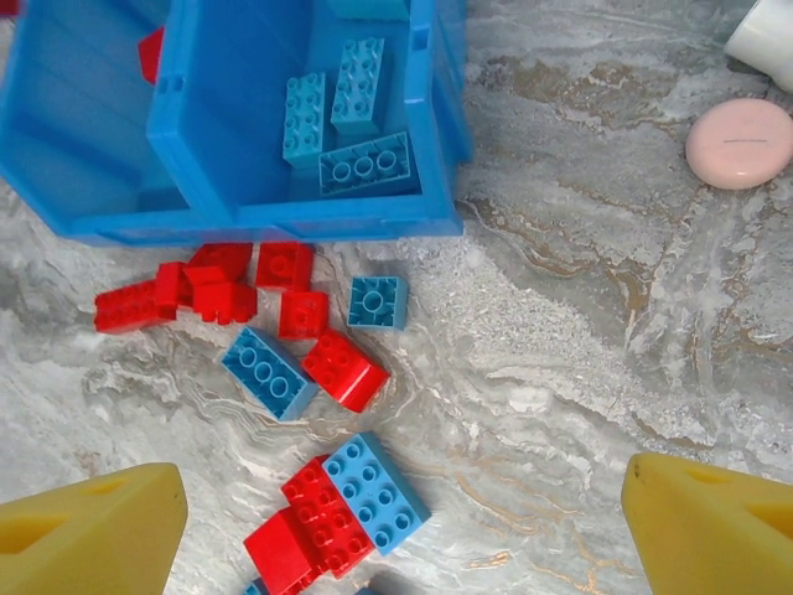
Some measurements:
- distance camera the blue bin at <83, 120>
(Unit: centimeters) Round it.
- 37 cm.
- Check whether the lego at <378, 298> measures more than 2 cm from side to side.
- Yep.
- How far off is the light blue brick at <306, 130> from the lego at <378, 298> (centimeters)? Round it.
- 13 cm.
